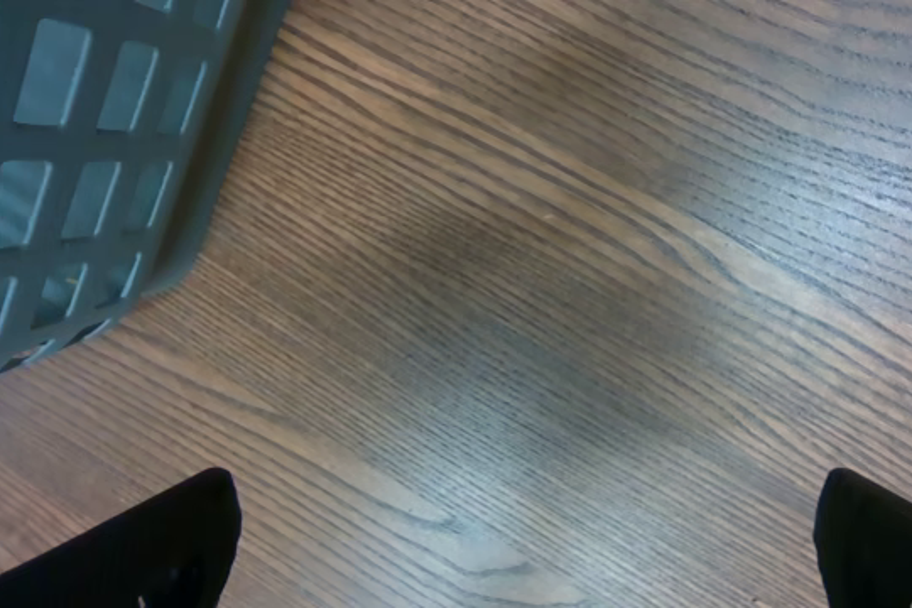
the grey plastic basket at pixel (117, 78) left-right relation to gripper: left
the grey plastic basket vertical misalignment, end effector frame: up: 6.2 cm
end effector to the grey plastic basket axial: 10.3 cm
